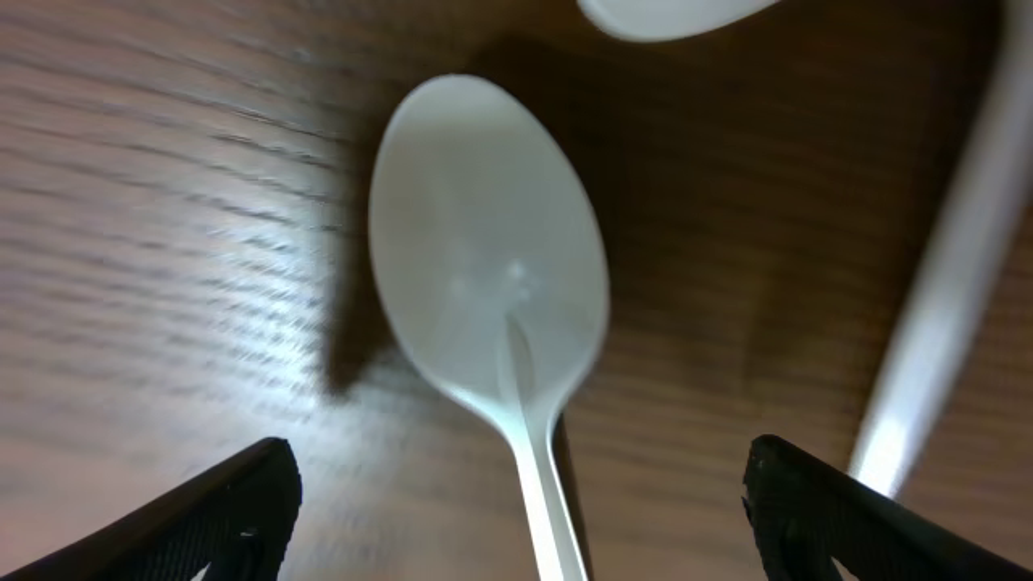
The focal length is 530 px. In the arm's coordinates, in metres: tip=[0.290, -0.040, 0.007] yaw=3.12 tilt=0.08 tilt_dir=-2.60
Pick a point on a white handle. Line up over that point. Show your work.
White handle: pixel (946, 276)
Where the gripper would land: (504, 412)
Gap right in the image ≈ 0.090 m
Gap up in the image ≈ 0.031 m
Image right, in the arm's axes = (cos(yaw), sin(yaw)) = (cos(3.12), sin(3.12)) = (-1.000, 0.022)
Image up, in the arm's axes = (-sin(yaw), cos(yaw)) = (-0.022, -1.000)
Move = gap right × image right + gap up × image up = 0.090 × (-1.000, 0.022) + 0.031 × (-0.022, -1.000) = (-0.091, -0.029) m
Goal = tip + move = (0.290, -0.040) + (-0.091, -0.029) = (0.199, -0.069) m
Distance to move = √((-0.091)² + (-0.029)²) = 0.096 m
Lined up before the move (within 0.02 m)? 0.096 ≥ 0.02, so no
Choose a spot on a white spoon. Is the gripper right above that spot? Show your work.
White spoon: pixel (489, 257)
Where the gripper would land: (504, 412)
Gap right in the image ≈ -0.004 m
Gap up in the image ≈ 0.035 m
Image right, in the arm's axes = (cos(yaw), sin(yaw)) = (cos(3.12), sin(3.12)) = (-1.000, 0.022)
Image up, in the arm's axes = (-sin(yaw), cos(yaw)) = (-0.022, -1.000)
Move = gap right × image right + gap up × image up = -0.004 × (-1.000, 0.022) + 0.035 × (-0.022, -1.000) = (0.003, -0.035) m
Goal = tip + move = (0.290, -0.040) + (0.003, -0.035) = (0.293, -0.075) m
Distance to move = √(0.003² + (-0.035)²) = 0.035 m
Lined up (within 0.02 m)? 0.035 ≥ 0.02, so no
